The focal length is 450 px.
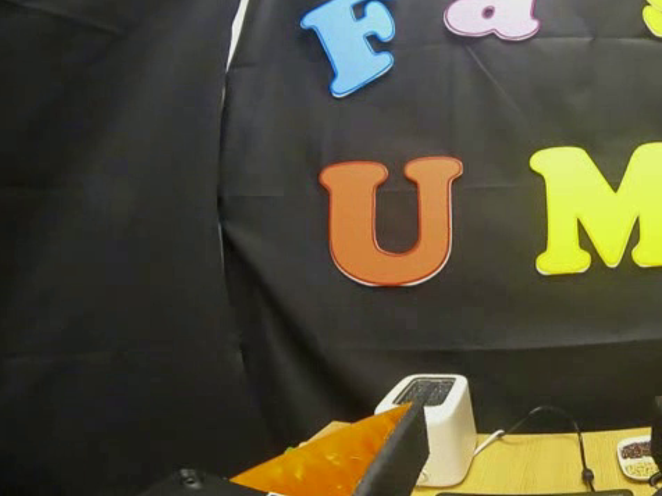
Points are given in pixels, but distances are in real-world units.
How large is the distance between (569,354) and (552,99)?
613mm

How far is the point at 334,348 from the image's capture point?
0.95 m

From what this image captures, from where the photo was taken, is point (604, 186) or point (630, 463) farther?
point (604, 186)

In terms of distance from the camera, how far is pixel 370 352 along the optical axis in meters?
0.92

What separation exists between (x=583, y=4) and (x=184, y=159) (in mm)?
1010

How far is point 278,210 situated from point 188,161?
10.21 inches

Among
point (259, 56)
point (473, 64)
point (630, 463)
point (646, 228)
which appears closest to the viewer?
point (630, 463)

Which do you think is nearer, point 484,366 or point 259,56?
point 484,366

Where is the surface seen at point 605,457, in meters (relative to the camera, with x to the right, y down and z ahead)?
(0.395, 0.413, 0.557)

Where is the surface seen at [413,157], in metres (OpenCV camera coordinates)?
(0.170, -0.216, 0.916)

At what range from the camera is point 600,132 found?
754mm

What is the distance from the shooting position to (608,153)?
2.443 feet

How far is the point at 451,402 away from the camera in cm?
61.1

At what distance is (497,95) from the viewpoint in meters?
0.84

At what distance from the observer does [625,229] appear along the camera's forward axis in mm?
721

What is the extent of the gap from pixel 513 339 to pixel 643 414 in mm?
336

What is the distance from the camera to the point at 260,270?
1.02 m

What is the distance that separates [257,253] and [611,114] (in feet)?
2.80

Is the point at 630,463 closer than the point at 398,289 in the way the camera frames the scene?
Yes

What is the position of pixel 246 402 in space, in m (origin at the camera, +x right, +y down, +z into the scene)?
(-0.232, 0.392, 0.987)

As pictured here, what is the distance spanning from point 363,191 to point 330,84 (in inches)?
12.17

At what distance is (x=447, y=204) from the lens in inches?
34.47

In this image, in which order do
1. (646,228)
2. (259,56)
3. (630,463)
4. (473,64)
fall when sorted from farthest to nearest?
(259,56)
(473,64)
(646,228)
(630,463)
